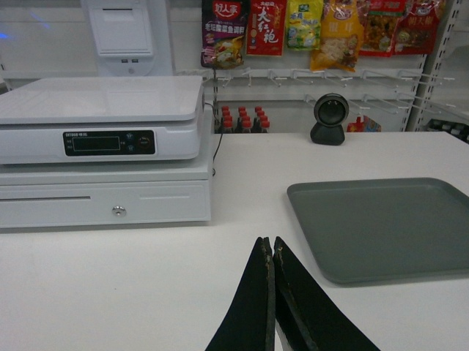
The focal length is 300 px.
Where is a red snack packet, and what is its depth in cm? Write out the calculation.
Pixel: (266, 25)
Endpoints: (248, 26), (284, 28)
Size in pixels = √((284 − 248)² + (28 − 26)²) = 36 px
Real size ≈ 13.6 cm
Distance = focal length × real size / size in pixels = 300 × 13.6 / 36 = 113.3 cm
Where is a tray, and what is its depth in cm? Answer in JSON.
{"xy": [344, 230], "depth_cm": 49.0}
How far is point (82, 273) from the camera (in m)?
0.41
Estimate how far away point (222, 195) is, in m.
0.59
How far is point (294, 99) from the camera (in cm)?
126.1
